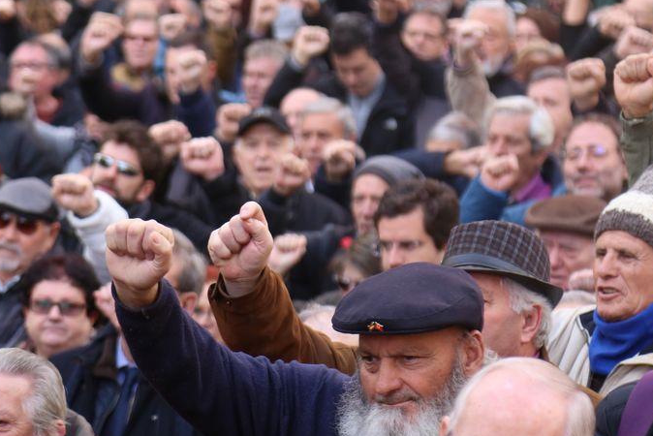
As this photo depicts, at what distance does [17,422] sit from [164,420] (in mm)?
987

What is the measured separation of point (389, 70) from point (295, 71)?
1.85 feet

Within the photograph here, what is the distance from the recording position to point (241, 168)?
766 cm

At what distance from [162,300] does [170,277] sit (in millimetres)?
2098

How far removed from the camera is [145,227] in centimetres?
343

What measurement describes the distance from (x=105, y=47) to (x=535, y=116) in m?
2.98

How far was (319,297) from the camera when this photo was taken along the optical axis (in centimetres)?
603

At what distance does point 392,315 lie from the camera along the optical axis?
360 cm

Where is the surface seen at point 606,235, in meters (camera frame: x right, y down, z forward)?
(0.75, 0.05, 4.67)

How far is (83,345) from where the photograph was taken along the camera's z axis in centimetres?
562

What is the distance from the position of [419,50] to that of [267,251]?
5.90 m

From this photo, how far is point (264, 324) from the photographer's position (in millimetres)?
3999

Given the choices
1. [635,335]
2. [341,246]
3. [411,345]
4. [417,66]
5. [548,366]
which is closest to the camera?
[548,366]

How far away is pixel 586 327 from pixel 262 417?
52.5 inches

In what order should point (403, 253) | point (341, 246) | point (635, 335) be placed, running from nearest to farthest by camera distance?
point (635, 335)
point (403, 253)
point (341, 246)

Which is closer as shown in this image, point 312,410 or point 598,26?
point 312,410

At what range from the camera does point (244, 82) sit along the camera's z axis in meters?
9.91

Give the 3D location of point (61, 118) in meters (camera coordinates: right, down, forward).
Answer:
(-1.48, -0.56, 9.60)

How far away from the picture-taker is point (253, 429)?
3.77m

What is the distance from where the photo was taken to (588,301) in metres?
5.26

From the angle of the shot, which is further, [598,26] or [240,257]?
[598,26]

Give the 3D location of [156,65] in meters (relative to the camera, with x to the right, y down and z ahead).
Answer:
(-1.08, -0.97, 10.93)

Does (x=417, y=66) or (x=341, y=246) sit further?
(x=417, y=66)
